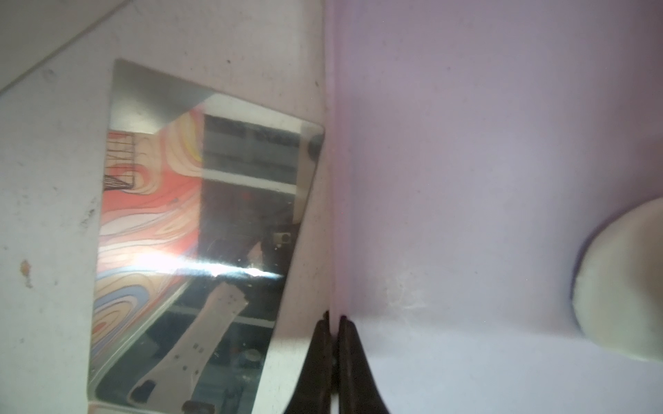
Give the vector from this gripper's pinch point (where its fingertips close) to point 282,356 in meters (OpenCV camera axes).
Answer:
(-0.022, 0.013, 0.007)

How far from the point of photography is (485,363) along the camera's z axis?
0.343ft

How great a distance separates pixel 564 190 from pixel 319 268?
99 mm

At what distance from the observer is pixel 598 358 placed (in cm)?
11.1

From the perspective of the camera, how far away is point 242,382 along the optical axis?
104 mm

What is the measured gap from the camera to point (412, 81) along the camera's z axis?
7.8 centimetres

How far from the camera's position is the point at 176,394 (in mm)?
103

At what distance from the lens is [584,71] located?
8.1 cm

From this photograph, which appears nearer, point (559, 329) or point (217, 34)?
point (217, 34)

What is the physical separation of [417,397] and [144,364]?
0.121 metres

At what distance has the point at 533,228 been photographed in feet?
0.299

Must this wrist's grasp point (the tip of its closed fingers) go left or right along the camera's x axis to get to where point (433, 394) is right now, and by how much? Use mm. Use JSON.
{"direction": "right", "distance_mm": 47}

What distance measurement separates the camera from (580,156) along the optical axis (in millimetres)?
87

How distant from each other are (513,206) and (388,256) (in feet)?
0.166

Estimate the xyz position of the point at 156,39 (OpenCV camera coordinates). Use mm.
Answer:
(-56, -49, 74)

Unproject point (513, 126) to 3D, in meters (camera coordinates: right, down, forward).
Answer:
(0.065, -0.026, 0.083)

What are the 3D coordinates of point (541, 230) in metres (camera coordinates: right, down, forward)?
(0.083, 0.010, 0.091)

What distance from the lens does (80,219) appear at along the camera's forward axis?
8.5 centimetres

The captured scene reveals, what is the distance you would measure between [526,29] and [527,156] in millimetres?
40

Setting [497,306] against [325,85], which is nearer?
[325,85]

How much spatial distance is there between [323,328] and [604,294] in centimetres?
11.9

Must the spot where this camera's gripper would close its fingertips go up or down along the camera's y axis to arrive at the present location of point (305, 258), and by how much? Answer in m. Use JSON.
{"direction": "up", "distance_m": 0.030}

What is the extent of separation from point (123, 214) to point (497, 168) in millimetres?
138

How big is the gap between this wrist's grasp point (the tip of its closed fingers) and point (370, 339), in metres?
0.018

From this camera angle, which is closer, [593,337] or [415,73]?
[415,73]
